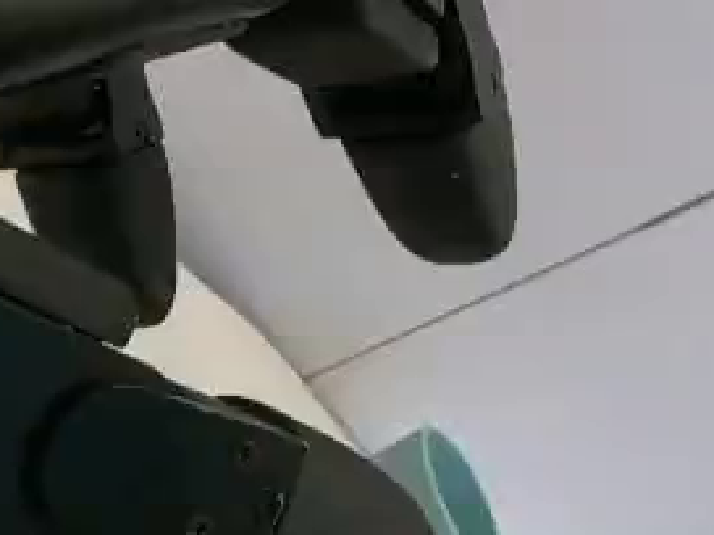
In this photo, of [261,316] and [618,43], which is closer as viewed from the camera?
[618,43]

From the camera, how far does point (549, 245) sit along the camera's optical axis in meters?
0.590

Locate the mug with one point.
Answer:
[460,504]

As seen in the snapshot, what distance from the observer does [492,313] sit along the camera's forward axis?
621 millimetres

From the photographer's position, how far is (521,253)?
1.952ft

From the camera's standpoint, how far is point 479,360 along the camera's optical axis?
64.4 centimetres

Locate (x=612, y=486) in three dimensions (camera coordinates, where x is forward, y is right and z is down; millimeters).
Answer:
(701, 171, 148)

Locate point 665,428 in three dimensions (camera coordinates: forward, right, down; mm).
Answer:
(667, 196, 103)

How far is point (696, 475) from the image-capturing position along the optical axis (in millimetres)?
689

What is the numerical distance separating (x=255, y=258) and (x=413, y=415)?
0.503ft

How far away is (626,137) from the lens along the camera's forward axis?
0.549m

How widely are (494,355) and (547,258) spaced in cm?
7.8

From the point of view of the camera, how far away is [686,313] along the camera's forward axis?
2.007 feet

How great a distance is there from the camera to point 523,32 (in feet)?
1.709

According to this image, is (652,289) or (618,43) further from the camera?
(652,289)

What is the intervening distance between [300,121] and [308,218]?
2.43 inches

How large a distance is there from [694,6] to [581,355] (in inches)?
8.82
